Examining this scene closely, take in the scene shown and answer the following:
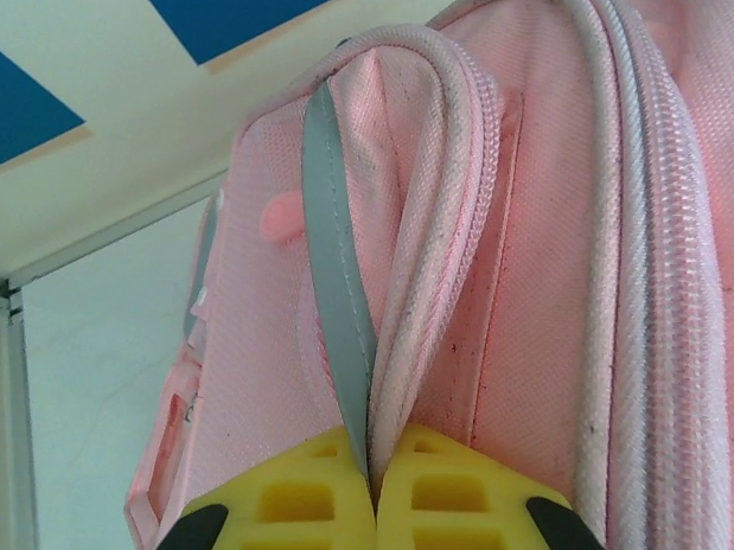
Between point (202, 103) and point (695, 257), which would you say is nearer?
point (695, 257)

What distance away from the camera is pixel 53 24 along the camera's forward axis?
37.1 cm

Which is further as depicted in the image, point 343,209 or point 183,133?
point 183,133

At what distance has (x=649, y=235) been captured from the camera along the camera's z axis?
83 mm

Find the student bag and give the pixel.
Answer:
(546,289)

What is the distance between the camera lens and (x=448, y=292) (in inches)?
3.37

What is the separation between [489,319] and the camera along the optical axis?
97mm

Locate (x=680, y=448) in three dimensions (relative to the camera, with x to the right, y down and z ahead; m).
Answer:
(0.048, 0.027, 0.071)

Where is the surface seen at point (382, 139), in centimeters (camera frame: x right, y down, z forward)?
(0.3, -3.0, 10.2)

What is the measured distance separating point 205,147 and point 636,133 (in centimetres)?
52.0

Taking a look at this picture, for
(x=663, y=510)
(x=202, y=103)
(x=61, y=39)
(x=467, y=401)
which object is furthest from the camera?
(x=202, y=103)

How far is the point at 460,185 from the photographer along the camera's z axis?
8.8 cm

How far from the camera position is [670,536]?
6.9 centimetres

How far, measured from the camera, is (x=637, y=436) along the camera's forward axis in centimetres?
7.3

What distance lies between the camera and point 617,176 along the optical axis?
0.087 meters

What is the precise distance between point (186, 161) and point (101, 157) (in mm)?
88

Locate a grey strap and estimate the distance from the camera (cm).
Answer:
(333, 266), 9.3 cm

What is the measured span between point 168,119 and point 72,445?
0.355m

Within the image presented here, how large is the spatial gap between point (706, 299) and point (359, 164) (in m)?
0.069
